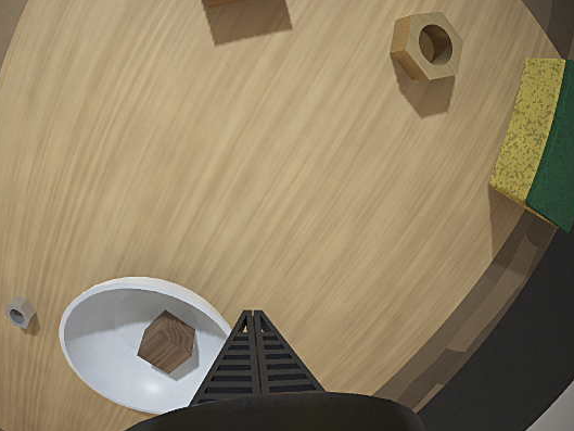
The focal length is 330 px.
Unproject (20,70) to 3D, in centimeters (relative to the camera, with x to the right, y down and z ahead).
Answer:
(-13.3, -8.0, 11.5)

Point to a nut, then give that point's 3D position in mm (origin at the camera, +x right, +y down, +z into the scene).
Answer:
(439, 41), at (83, -89, 142)

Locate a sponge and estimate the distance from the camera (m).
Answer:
[551, 141], 0.137 m

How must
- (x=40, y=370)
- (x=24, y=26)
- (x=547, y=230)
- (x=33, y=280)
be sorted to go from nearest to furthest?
1. (x=24, y=26)
2. (x=33, y=280)
3. (x=40, y=370)
4. (x=547, y=230)

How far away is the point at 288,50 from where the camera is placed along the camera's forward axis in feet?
0.460

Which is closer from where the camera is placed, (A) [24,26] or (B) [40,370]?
(A) [24,26]

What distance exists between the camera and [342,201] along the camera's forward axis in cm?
17.2

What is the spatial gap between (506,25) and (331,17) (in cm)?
12.0

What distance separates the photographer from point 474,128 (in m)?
0.170

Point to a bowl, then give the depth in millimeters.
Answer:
(118,333), 177 millimeters

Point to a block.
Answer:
(167, 342)

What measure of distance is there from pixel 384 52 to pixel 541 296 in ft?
7.512

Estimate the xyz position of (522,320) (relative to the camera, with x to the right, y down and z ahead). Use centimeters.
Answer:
(157.3, 63.5, 168.2)

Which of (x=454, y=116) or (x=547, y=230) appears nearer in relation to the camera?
(x=454, y=116)

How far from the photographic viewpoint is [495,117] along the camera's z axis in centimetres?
16.9

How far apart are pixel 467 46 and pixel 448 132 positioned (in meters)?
0.053

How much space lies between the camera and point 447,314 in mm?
220

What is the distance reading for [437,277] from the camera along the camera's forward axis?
204 millimetres

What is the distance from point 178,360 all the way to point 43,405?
18.8 cm

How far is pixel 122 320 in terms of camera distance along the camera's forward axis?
17.4cm

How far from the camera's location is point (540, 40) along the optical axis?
0.509 feet
